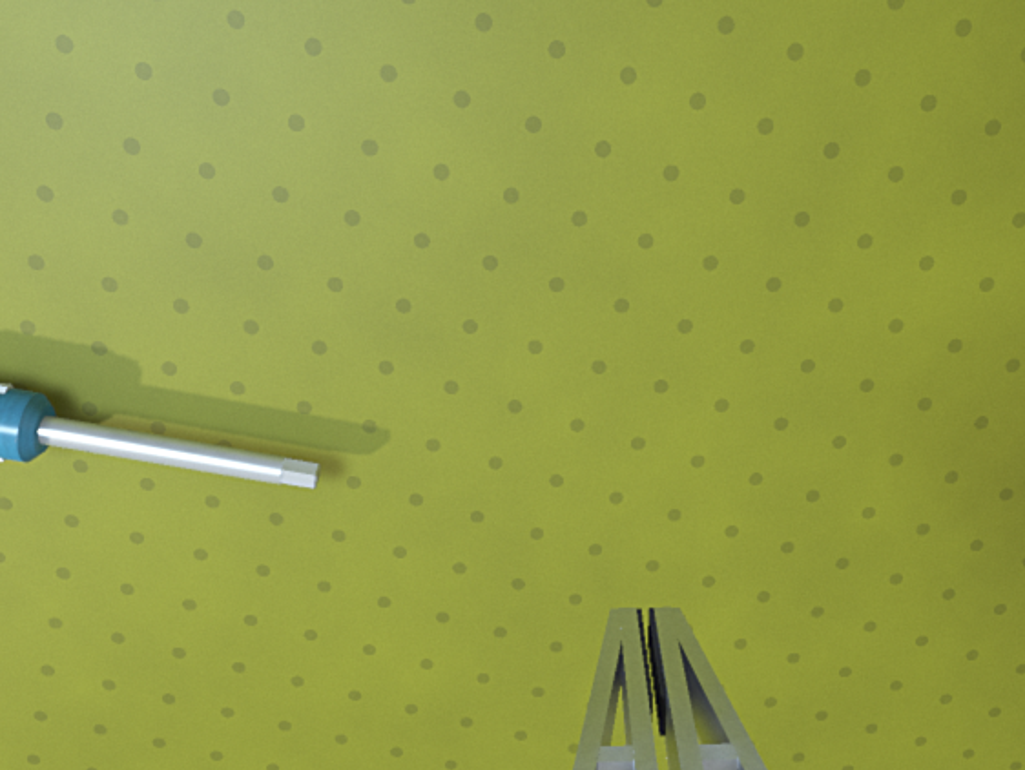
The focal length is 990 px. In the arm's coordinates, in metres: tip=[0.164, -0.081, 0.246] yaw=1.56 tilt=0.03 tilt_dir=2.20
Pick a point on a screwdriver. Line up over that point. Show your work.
Screwdriver: pixel (44, 427)
Where the gripper would land: (586, 284)
Offset right in the image ≈ -0.151 m
Offset up in the image ≈ -0.035 m
Image right, in the arm's axes = (cos(yaw), sin(yaw)) = (cos(1.56), sin(1.56)) = (0.011, 1.000)
Image up, in the arm's axes = (-sin(yaw), cos(yaw)) = (-1.000, 0.011)
Move = offset right * image right + offset up * image up = -0.151 * (0.011, 1.000) + (-0.035) * (-1.000, 0.011) = (0.033, -0.151) m
New position = tip + move = (0.164, -0.081) + (0.033, -0.151) = (0.197, -0.232) m
Length of the move = sqrt(0.033^2 + (-0.151)^2) = 0.155 m
Already lined up (within 0.02 m)? 0.155 >= 0.02, so no
